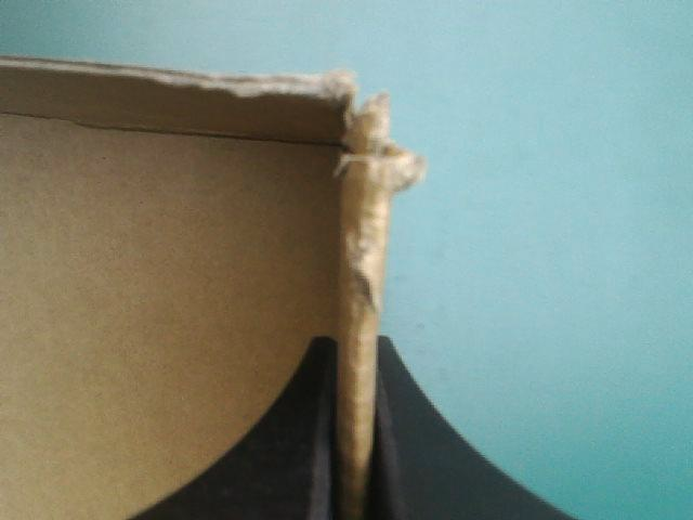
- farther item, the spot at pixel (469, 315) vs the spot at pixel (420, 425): the spot at pixel (469, 315)
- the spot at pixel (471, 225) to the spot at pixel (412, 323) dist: 6.2cm
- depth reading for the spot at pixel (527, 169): 29.9cm
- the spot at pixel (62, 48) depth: 26.6cm
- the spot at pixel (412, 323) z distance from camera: 28.3cm
